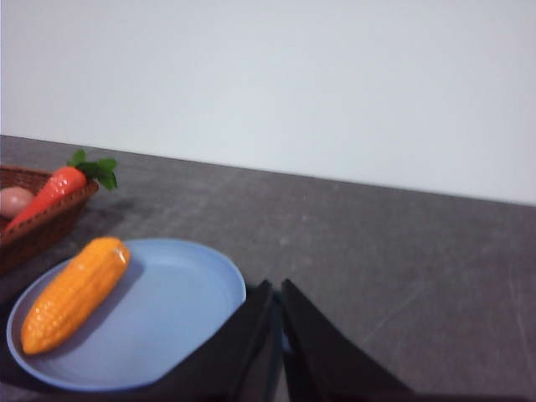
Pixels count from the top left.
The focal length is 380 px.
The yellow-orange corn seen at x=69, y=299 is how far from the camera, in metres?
0.318 metres

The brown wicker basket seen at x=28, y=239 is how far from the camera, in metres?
0.412 metres

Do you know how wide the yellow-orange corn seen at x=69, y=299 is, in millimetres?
44 millimetres

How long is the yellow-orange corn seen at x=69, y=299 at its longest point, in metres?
0.124 metres

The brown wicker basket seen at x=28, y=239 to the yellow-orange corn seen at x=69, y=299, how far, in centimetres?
14.0 centimetres

